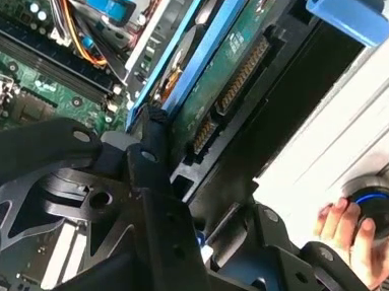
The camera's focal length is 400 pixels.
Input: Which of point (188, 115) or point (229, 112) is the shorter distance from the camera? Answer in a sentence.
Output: That would be point (229, 112).
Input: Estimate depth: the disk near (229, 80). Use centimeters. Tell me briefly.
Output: 12.6 centimeters or so.
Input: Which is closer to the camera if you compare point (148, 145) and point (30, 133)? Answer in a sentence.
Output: It looks like point (30, 133) is nearer.
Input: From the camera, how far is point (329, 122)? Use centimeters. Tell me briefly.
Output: Depth: 47.3 centimeters.
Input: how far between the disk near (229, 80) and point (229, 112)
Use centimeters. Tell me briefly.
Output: 1.1 centimeters
